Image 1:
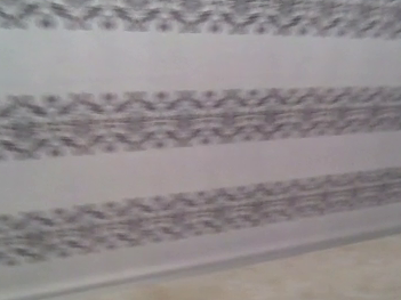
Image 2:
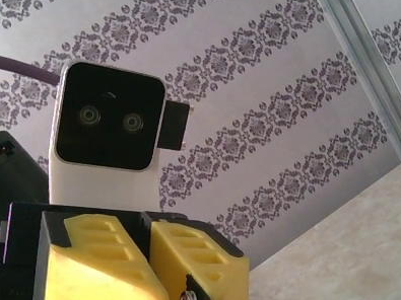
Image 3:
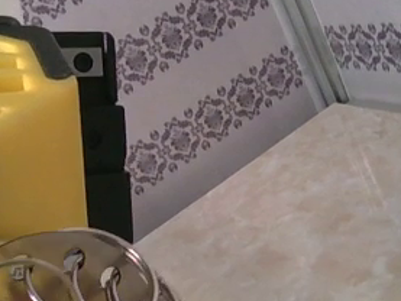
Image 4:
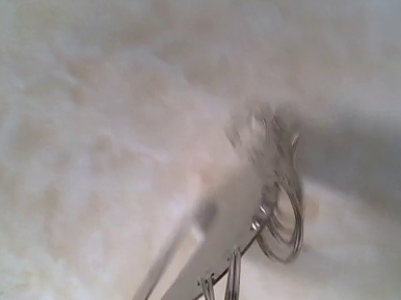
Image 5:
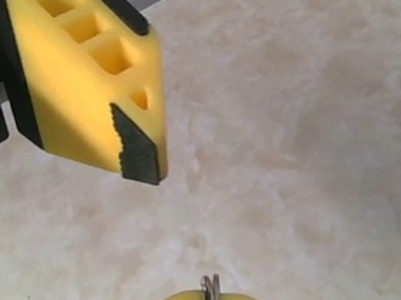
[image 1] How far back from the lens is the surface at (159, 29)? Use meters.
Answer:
About 0.497 meters.
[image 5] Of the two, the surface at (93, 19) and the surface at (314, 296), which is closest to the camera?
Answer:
The surface at (93, 19).
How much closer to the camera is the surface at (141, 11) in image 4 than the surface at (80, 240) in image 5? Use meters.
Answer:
0.154 meters.
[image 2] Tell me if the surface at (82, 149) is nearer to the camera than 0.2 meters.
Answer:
Yep.
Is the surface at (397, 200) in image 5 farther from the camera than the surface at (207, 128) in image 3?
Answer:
Nope.
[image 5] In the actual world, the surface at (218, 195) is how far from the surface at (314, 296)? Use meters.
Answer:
About 0.125 meters.
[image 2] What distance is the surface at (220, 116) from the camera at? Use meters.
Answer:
About 0.737 meters.
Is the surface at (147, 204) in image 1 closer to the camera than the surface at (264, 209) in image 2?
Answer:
Yep.
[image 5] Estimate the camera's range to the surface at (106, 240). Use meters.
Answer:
About 0.486 meters.
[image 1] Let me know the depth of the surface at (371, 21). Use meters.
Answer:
About 0.601 meters.
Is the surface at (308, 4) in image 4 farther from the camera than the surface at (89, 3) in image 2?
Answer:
Nope.
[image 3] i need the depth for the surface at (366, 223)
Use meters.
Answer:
About 0.577 meters.
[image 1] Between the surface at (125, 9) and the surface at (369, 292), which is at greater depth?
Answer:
The surface at (369, 292).
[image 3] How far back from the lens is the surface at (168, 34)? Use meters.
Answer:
About 0.798 meters.
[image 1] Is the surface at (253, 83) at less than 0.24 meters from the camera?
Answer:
Nope.
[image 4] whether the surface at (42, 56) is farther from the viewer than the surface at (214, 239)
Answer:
Yep.
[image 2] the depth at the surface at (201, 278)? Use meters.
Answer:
About 0.106 meters.
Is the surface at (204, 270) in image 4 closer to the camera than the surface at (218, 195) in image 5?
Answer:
Yep.
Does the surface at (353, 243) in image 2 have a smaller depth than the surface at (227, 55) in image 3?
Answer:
Yep.
